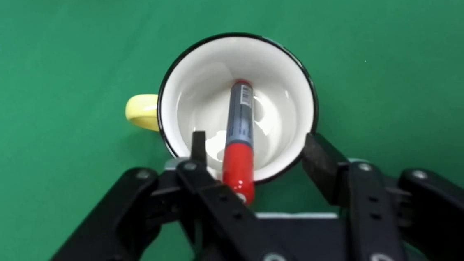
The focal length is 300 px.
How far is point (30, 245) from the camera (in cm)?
25.8
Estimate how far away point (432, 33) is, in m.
0.26
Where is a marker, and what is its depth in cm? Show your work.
Position in the image: (239, 125)
Opposite edges: (225, 143), (252, 142)
Span in pixels = √((252 − 225)² + (143 − 142)²) = 27 px
True span ≈ 1.6 cm
Depth = focal length × true span / span in pixels = 300 × 1.6 / 27 = 17.8 cm
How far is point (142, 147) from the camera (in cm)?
26.6
